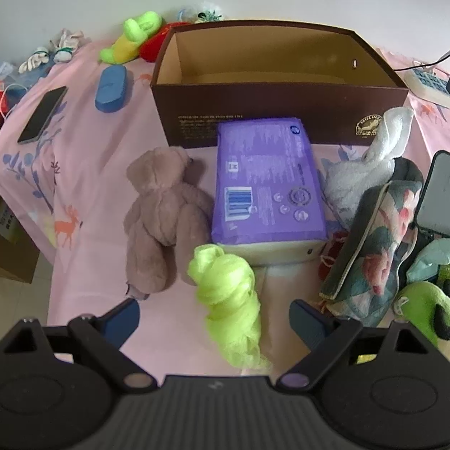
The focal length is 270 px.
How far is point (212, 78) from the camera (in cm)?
41.6
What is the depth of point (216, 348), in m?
0.233
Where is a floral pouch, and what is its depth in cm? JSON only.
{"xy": [373, 242], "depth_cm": 19.1}
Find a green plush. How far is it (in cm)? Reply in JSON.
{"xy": [431, 315], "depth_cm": 16.6}
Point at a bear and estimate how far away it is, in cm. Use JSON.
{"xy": [163, 218], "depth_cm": 25.2}
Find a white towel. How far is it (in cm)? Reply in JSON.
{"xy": [385, 139], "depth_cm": 23.1}
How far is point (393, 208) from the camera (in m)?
0.192
